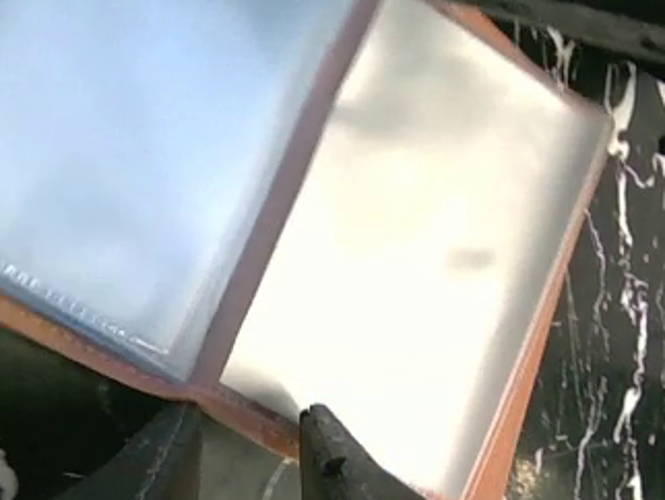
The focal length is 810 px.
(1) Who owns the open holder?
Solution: Can't tell from the photo.
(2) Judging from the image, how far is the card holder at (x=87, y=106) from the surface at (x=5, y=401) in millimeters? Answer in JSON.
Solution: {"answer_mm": 49}
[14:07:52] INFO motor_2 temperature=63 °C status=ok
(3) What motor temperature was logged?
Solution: 63 °C
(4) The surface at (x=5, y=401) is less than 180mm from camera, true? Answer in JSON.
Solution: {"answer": true}
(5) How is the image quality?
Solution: Blurry, with bright glare.
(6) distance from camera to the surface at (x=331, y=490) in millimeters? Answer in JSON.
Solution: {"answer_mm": 99}
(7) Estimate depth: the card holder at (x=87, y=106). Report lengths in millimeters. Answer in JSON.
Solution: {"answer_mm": 126}
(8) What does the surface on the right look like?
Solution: It is a dark surface with white, streaky marks.
